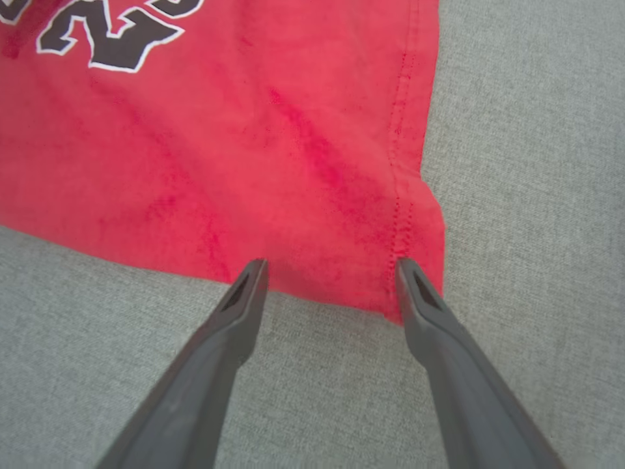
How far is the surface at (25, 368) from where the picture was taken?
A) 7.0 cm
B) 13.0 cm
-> B
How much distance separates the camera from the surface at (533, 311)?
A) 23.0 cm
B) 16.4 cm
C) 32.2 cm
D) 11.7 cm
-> D
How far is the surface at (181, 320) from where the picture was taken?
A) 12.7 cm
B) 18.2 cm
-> A
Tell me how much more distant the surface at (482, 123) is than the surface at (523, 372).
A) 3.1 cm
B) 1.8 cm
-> A
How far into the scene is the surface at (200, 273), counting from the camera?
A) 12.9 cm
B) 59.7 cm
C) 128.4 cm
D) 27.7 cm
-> A
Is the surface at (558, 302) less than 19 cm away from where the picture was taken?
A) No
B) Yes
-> B
